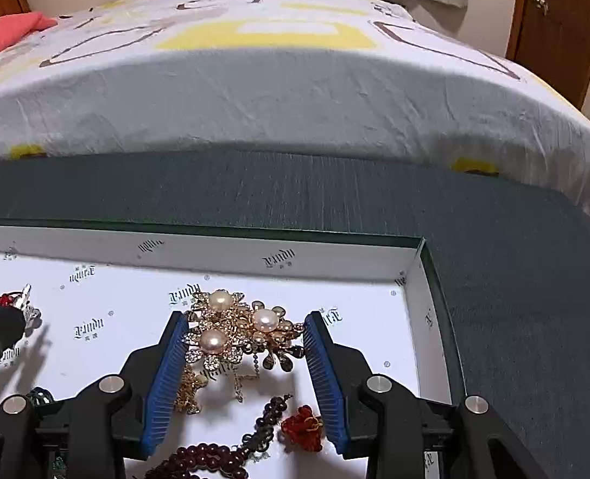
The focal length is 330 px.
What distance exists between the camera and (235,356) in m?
0.106

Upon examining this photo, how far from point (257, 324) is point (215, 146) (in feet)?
0.862

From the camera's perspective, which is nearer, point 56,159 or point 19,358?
point 19,358

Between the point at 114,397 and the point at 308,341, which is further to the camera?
the point at 308,341

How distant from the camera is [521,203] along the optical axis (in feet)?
0.949

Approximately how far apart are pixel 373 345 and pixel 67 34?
0.998m

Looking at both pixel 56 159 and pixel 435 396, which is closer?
pixel 435 396

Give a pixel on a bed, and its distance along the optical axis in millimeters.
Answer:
(247, 78), 301 millimeters

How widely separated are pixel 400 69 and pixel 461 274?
0.207 metres

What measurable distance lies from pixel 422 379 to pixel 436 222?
144mm

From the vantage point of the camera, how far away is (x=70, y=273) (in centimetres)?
17.7

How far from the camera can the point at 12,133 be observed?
319 mm

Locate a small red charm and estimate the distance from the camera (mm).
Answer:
(302, 426), 121 mm

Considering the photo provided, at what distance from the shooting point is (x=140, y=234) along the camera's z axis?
169 mm

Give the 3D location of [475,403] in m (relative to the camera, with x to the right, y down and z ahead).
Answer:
(0.047, 0.040, 0.068)

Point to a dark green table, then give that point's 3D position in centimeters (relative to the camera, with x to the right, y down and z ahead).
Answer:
(519, 295), at (16.3, 4.0, 19.9)

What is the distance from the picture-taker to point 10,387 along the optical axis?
0.119 meters

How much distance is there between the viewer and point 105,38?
454mm

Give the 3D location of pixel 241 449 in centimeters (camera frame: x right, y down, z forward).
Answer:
(-1.9, 8.5, 11.4)

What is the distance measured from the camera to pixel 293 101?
0.311 metres
